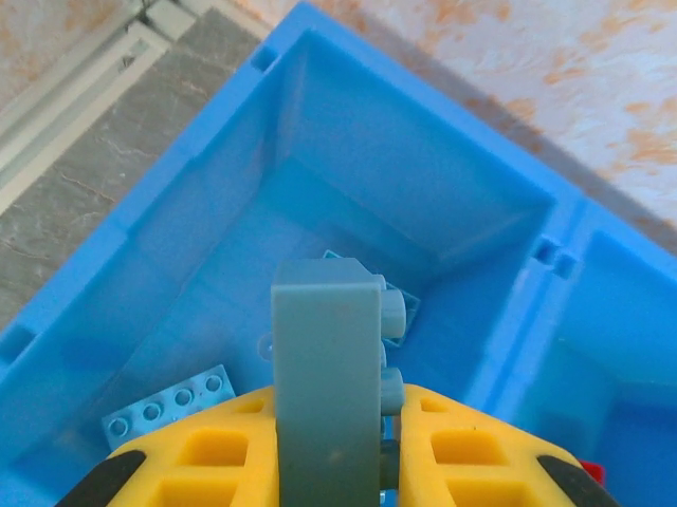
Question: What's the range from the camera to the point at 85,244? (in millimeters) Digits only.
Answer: 139

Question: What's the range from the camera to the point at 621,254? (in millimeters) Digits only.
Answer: 185

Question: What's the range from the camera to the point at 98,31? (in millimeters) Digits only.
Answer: 317

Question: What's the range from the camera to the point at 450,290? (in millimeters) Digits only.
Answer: 234

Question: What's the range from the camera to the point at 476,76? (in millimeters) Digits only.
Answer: 261

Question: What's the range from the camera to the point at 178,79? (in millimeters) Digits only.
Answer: 284

